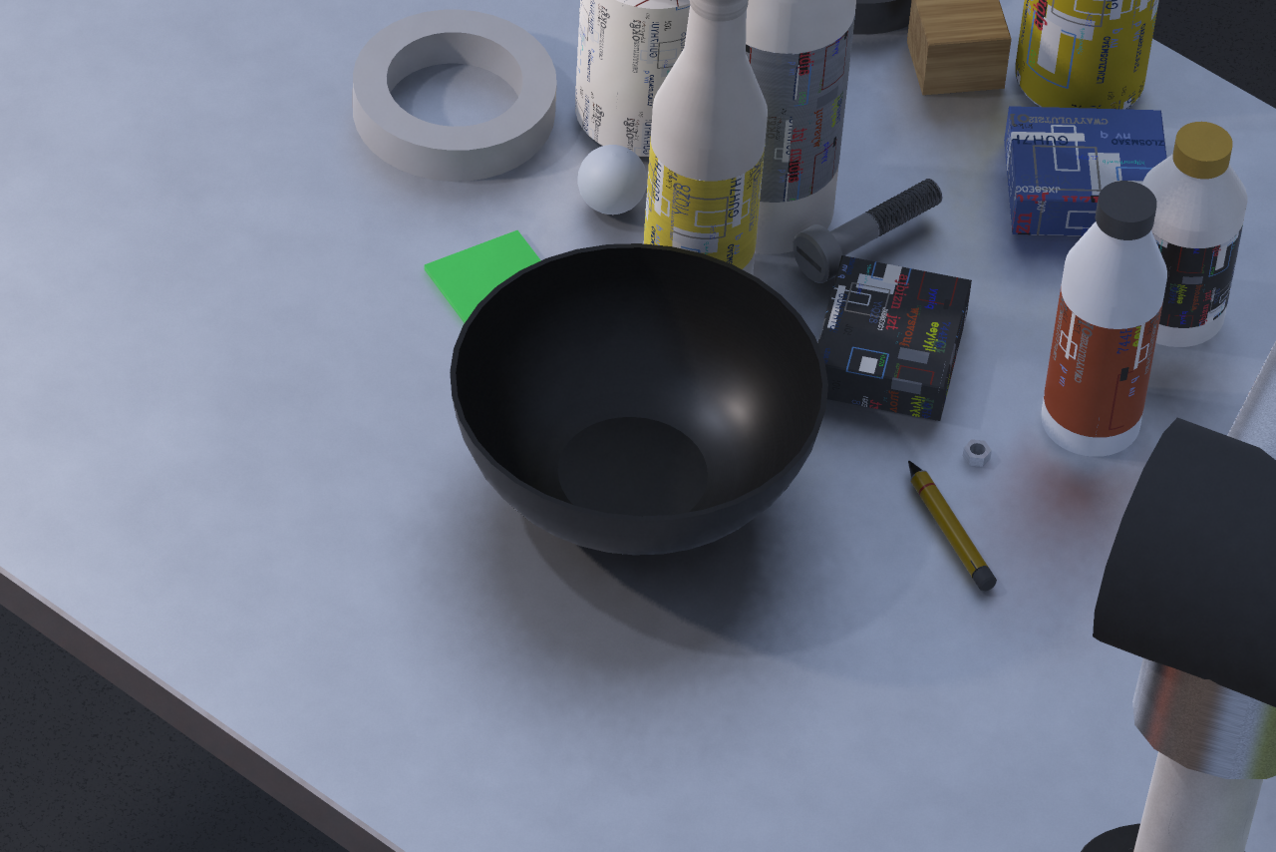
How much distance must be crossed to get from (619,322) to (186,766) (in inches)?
36.30

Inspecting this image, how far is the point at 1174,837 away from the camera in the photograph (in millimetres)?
1891

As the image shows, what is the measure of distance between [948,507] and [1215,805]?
2.270 feet

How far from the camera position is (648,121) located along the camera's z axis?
2.711 m

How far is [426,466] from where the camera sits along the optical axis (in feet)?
8.451

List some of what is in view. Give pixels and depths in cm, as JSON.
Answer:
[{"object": "box", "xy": [892, 336], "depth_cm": 261.8}]

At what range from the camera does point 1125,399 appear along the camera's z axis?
2574 mm

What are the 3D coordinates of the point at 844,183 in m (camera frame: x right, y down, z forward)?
(0.115, -0.135, 2.733)

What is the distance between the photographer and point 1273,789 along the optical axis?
245.6cm

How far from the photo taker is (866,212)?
268.9 centimetres

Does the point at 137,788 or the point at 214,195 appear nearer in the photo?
the point at 214,195

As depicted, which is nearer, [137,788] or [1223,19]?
[137,788]

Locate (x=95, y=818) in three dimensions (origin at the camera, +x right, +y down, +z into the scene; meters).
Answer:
(-0.374, 0.270, 3.391)

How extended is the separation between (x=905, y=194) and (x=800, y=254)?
7.1 centimetres

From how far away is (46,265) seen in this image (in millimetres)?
2661

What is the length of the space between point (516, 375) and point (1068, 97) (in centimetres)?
38.6

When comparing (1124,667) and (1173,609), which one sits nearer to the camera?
(1173,609)

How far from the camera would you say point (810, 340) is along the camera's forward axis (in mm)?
2545
